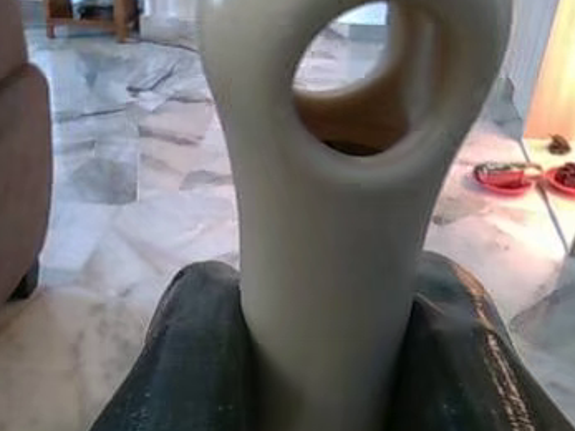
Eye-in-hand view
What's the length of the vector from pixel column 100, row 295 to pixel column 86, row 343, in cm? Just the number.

14.4

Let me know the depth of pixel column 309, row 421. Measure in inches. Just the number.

3.2

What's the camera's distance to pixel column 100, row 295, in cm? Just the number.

132.3

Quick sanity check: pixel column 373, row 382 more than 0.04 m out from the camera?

Yes.

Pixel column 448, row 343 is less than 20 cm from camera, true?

Yes.

